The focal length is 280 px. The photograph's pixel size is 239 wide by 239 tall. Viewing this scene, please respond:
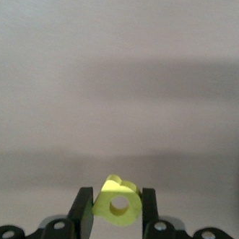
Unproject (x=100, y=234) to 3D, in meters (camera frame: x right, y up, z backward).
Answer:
(-0.016, -0.102, -0.256)

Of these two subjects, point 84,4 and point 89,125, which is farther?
point 89,125

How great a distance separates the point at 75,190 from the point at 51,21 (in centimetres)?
13.9

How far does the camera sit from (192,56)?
0.208 m

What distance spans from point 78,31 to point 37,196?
142 mm

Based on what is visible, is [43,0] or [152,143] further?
[152,143]

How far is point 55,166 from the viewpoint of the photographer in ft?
0.779

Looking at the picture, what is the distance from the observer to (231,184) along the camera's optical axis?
238mm

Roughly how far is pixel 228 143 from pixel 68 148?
13.1cm

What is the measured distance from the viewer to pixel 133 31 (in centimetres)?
20.3

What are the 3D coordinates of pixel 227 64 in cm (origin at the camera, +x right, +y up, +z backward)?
(8.3, 4.2, -20.8)

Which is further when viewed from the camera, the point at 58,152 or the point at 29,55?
the point at 58,152

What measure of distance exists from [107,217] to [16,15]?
15.3cm

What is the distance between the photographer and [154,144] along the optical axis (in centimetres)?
22.9

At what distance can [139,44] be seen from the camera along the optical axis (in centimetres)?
20.6

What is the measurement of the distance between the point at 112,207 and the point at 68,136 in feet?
0.286

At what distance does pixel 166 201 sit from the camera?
0.245m

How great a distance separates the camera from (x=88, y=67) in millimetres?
212

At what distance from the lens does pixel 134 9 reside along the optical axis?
0.653 ft

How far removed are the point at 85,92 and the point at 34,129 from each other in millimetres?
52

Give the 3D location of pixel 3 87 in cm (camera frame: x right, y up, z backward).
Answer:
(-8.9, 2.5, -21.8)
